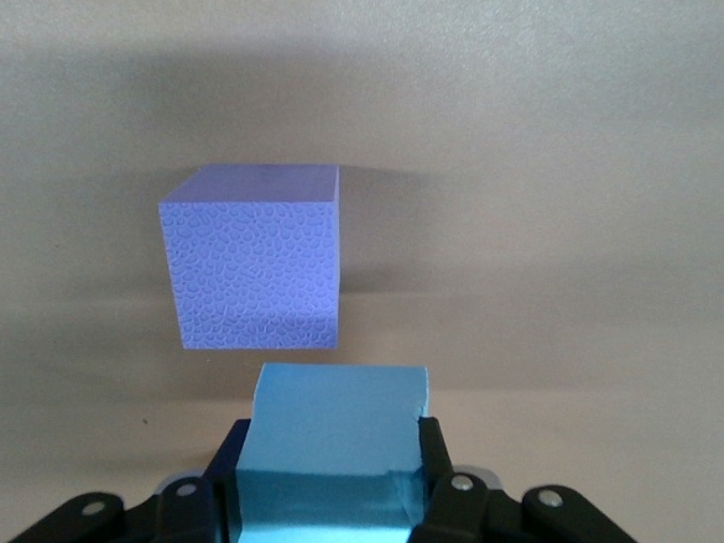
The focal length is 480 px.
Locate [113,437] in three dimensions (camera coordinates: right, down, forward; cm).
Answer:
(-14.7, 9.8, 28.3)

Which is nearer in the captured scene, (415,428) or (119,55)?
(415,428)

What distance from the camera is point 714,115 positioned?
0.203m

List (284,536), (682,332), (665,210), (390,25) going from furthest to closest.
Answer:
(682,332) > (665,210) > (390,25) > (284,536)

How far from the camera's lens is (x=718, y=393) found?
268 mm

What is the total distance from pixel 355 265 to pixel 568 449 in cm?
17.7

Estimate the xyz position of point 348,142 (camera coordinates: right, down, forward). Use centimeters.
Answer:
(-0.6, -5.6, 21.0)

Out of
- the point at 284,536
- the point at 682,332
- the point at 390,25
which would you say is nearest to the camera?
the point at 284,536

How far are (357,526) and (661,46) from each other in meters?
0.213

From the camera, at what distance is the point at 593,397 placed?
0.269 m

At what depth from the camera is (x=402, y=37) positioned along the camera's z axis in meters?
0.192

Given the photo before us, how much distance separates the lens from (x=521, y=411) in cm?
27.4

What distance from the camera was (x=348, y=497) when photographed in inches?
5.04

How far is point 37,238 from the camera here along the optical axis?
0.230 m

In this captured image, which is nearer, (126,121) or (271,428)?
(271,428)

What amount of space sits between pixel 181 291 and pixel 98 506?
3.12 inches

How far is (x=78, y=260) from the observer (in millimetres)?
234

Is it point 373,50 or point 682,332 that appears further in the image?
point 682,332

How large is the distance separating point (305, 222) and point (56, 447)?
0.240m

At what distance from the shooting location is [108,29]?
0.191 metres

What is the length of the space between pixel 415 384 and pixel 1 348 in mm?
229

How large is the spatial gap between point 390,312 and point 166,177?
0.408 ft

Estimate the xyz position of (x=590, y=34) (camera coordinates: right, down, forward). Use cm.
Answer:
(9.3, -9.6, 19.0)
